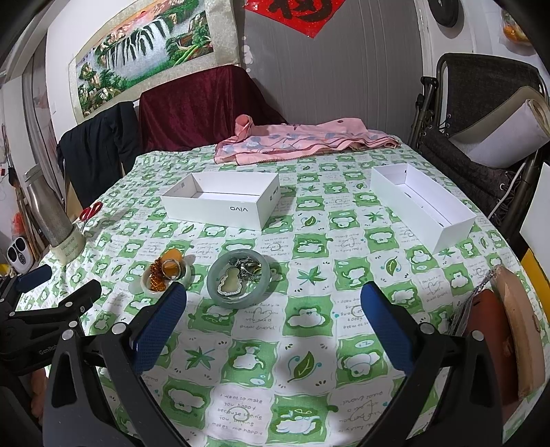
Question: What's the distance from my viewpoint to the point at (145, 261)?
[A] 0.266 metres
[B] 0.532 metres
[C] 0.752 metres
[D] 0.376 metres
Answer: [A] 0.266 metres

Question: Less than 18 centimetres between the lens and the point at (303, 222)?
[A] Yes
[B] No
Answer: [B] No

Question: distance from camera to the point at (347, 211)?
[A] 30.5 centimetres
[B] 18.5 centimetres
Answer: [A] 30.5 centimetres

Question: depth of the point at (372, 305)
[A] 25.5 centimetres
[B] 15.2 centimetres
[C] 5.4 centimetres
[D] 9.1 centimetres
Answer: [D] 9.1 centimetres

